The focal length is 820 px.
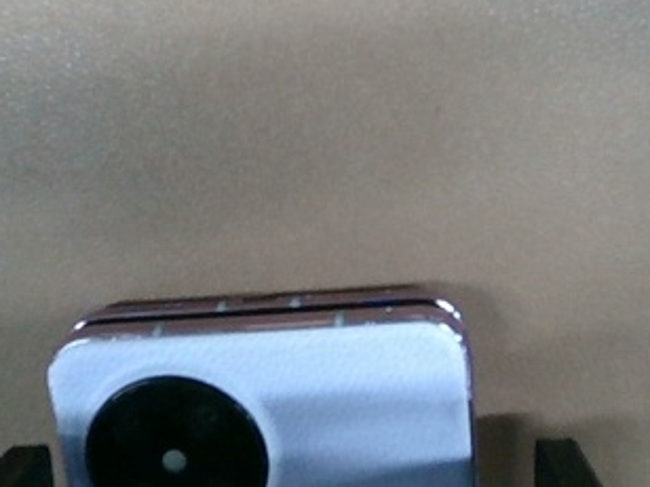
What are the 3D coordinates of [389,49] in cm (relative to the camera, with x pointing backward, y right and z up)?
(-14.3, 1.2, 3.5)

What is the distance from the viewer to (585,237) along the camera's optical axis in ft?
0.490

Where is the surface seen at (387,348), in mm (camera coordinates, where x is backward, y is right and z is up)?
(-132, 10, -16)

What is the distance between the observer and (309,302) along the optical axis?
0.478 feet

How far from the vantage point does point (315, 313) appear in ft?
0.461

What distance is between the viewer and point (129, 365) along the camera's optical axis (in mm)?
137

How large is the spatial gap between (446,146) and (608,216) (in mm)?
32

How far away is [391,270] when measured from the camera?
15.4 centimetres

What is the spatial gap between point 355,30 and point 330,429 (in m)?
0.068

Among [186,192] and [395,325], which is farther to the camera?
[186,192]

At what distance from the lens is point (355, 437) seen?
5.38 inches

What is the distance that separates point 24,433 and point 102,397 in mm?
39

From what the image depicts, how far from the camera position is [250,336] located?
134mm

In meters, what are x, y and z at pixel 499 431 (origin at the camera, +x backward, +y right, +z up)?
(-0.160, 0.033, -0.036)

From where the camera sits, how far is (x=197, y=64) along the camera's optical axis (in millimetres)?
146

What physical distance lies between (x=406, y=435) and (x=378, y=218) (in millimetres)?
39

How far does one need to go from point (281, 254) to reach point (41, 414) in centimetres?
5.9

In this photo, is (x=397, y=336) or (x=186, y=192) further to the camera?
(x=186, y=192)

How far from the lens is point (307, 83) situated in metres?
0.146

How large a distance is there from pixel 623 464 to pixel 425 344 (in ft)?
0.191

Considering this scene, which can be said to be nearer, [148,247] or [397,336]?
[397,336]
